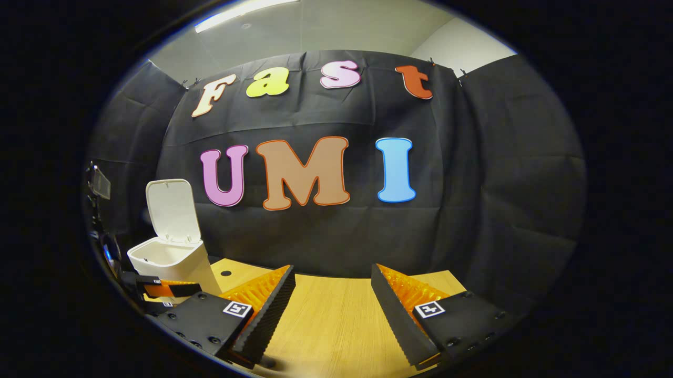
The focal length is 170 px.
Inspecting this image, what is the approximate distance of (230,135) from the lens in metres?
0.654

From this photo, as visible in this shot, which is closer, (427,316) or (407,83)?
(427,316)

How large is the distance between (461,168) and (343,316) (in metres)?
0.818

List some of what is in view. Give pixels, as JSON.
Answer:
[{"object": "bin", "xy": [170, 260]}]

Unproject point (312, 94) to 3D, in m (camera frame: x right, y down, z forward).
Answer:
(-0.093, -0.570, 0.632)

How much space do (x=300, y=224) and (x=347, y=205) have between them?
0.700 ft

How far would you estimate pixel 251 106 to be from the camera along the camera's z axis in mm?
639

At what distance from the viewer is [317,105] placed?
62.9 cm

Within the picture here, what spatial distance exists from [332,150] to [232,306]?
0.655 metres

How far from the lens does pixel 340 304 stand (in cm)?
48.6

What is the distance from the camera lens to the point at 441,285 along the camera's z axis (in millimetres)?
514

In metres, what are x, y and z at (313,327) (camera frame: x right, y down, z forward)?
(-0.053, 0.390, 0.365)

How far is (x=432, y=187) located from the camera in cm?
63.3

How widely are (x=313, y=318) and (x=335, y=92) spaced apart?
976 millimetres

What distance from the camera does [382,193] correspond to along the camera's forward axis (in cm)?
65.5

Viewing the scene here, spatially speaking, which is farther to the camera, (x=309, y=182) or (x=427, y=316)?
(x=309, y=182)

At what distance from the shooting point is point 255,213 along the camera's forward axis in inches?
27.76

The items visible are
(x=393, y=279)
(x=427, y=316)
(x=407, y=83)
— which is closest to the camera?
(x=427, y=316)
